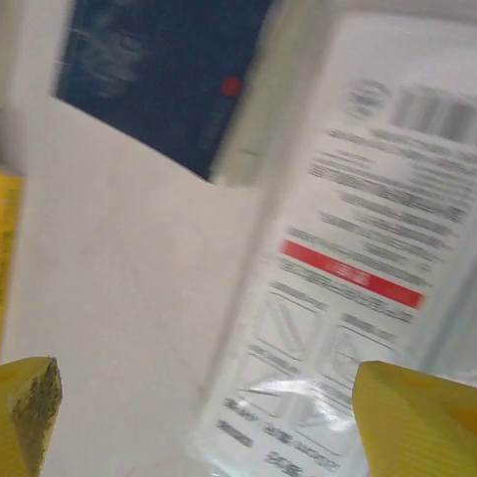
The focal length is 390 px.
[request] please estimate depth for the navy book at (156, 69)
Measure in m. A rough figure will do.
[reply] 0.18m
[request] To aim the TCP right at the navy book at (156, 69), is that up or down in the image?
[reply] up
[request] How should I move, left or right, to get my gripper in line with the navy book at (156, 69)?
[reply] left
